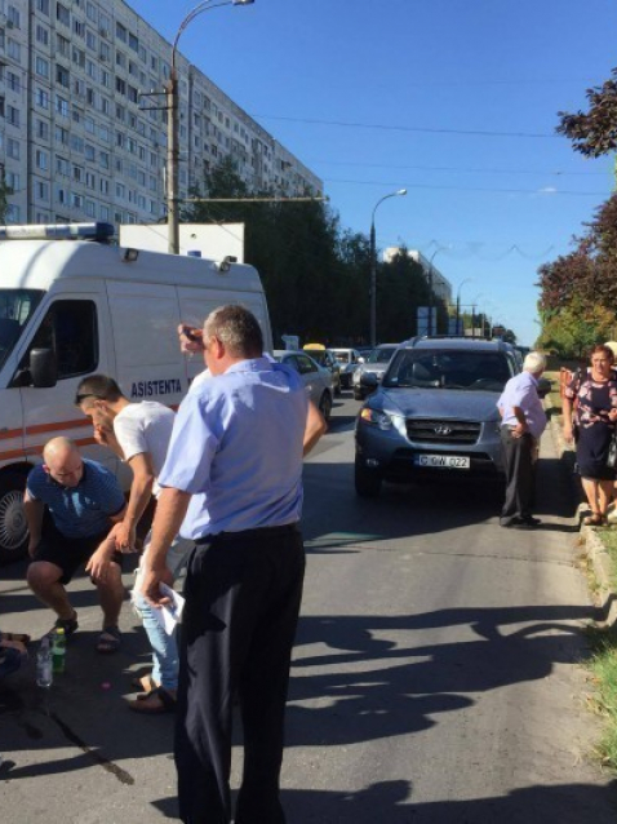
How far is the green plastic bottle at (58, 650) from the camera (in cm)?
485.5
